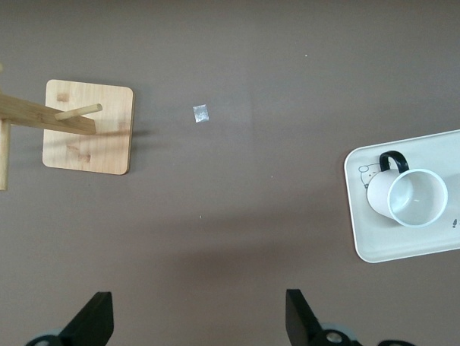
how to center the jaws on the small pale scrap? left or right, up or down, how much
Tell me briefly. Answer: Just 2.4 cm left and 16.2 cm up.
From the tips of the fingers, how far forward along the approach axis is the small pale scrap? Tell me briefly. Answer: 38.5 cm or so.
